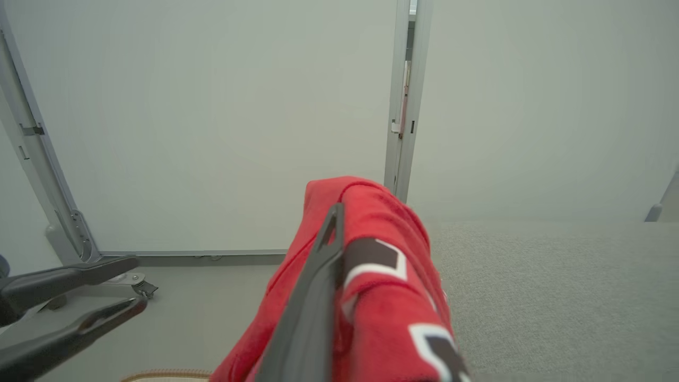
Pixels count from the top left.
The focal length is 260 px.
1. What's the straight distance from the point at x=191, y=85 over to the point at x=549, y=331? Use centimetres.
about 82.8 centimetres
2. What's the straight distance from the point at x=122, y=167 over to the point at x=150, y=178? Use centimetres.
about 7.9 centimetres
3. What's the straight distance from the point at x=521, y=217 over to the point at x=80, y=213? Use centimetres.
about 139.3 centimetres
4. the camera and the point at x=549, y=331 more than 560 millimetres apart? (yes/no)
no
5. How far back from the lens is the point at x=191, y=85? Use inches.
about 25.9 inches
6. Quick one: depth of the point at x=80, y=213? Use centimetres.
about 77.7 centimetres
